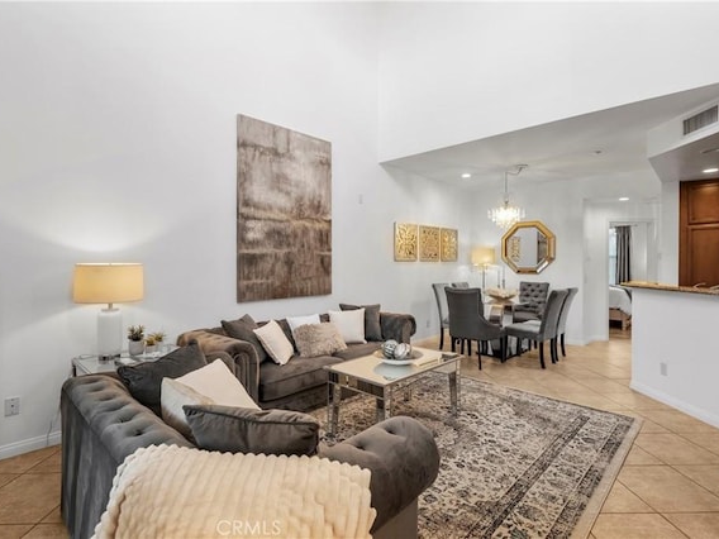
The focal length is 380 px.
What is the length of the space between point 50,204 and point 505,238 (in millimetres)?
6483

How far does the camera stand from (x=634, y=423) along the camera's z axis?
122 inches

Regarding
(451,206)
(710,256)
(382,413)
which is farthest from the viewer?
(451,206)

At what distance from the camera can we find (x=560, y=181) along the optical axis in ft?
21.0

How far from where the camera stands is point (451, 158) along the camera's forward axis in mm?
5248

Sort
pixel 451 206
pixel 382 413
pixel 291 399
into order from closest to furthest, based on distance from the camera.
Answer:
pixel 382 413
pixel 291 399
pixel 451 206

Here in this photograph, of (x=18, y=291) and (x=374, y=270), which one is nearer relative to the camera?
(x=18, y=291)

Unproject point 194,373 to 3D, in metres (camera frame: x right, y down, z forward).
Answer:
(-0.81, 0.51, 1.90)

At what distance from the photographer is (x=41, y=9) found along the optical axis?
9.00 ft

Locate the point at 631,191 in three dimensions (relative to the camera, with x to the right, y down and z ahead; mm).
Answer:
(4241, -1216, 5903)

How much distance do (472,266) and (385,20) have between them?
14.3ft

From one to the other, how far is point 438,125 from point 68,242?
13.1 ft

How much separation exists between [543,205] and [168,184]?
5844 mm

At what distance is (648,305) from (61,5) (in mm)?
5588

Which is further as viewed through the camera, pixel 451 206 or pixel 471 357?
pixel 451 206

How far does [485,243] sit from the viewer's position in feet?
23.9

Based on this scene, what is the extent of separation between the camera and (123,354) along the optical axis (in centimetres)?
287

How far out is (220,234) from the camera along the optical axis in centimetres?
377

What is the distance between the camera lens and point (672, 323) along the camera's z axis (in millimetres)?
3468

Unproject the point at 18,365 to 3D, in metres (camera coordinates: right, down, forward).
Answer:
(-2.37, 0.66, 2.70)

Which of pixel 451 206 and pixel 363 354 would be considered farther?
pixel 451 206

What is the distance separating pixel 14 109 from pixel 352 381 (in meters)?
3.00

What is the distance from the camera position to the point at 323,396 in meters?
3.45
